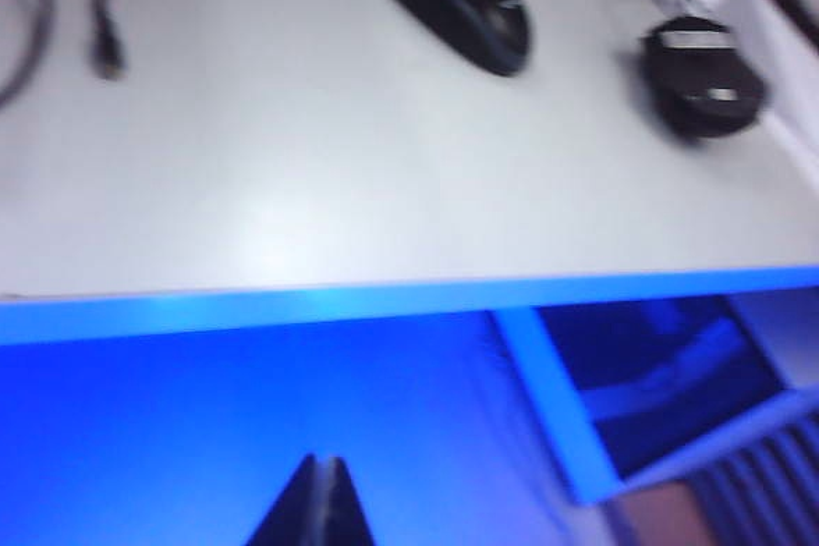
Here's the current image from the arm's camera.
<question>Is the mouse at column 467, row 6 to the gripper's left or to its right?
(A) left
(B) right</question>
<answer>(B)</answer>
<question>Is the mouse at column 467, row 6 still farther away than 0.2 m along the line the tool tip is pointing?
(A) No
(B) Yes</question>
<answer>(B)</answer>
